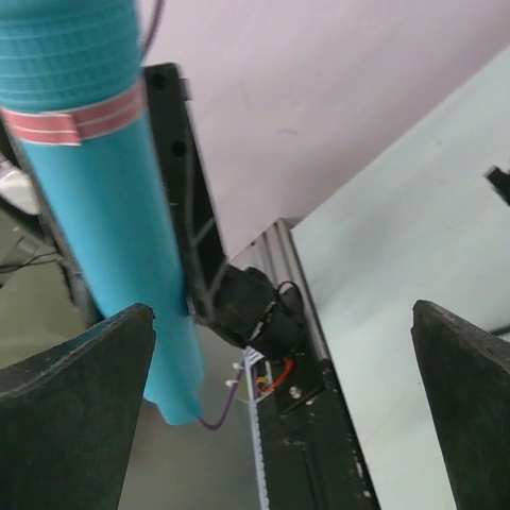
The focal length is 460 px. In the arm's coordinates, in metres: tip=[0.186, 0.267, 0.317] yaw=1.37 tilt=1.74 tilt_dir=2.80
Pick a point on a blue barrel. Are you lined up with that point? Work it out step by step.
Blue barrel: at (47, 50)
Where the gripper would land, going straight down: (282, 309)
Offset right in the picture ≈ 0.013 m (as if seen from straight overhead; perspective puts the point's pixel left of the landing spot)
Offset up in the picture ≈ -0.002 m
Picture right, in the arm's axes = (cos(yaw), sin(yaw)) = (cos(1.37), sin(1.37)) = (0.199, 0.980)
Picture up, in the arm's axes = (-sin(yaw), cos(yaw)) = (-0.980, 0.199)
Move = offset right * picture right + offset up * picture up = 0.013 * (0.199, 0.980) + (-0.002) * (-0.980, 0.199) = (0.005, 0.012) m
Target = tip + move = (0.186, 0.267) + (0.005, 0.012) = (0.191, 0.279) m
Length of the move = sqrt(0.005^2 + 0.012^2) = 0.013 m
Lined up (within 0.02 m)? 0.013 < 0.02, so yes
